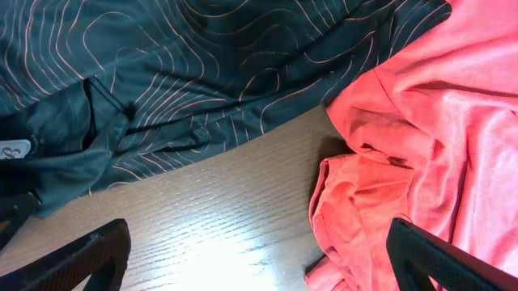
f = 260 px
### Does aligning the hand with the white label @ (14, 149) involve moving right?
no

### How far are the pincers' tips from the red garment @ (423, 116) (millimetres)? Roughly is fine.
237

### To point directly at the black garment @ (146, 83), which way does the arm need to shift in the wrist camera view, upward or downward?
up

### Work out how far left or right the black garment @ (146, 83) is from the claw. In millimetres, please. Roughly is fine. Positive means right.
-110

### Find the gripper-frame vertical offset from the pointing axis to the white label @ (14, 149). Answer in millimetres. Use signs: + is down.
38

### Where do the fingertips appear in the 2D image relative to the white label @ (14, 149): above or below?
below

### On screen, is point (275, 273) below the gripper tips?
yes

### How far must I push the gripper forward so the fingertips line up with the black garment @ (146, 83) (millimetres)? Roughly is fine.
187

